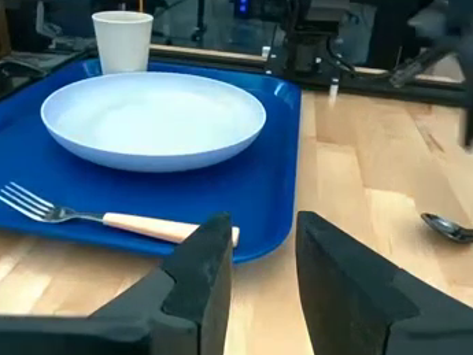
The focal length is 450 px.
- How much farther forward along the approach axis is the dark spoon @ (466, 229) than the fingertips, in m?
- about 0.241 metres
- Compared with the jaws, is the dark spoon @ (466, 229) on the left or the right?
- right
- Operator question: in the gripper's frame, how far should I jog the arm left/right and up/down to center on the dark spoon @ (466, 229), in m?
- right: 0.201 metres, down: 0.136 metres
